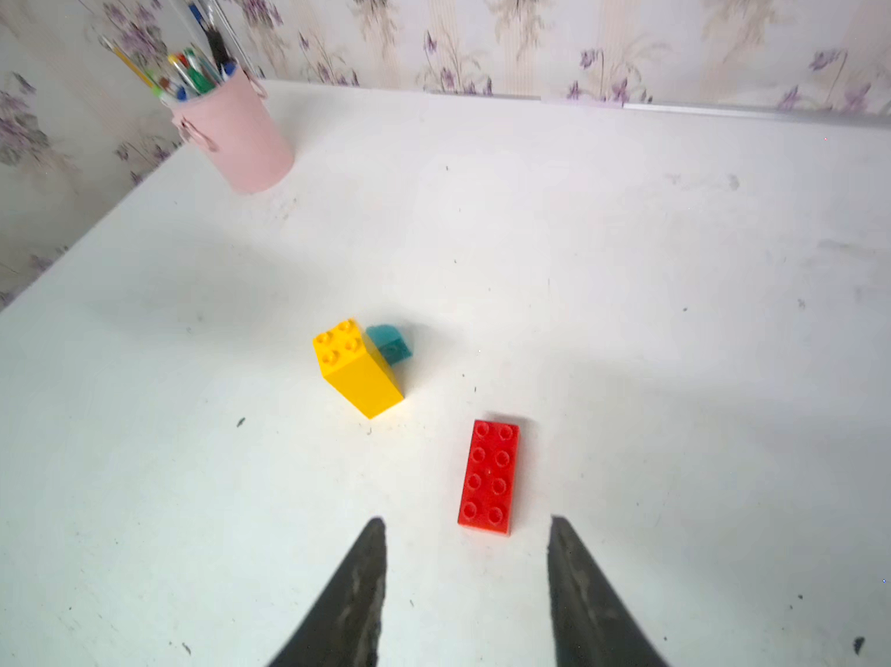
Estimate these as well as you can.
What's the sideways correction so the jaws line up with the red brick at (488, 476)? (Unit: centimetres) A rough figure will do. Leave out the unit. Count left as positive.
-2

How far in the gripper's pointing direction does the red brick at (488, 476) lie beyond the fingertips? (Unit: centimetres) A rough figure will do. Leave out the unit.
13

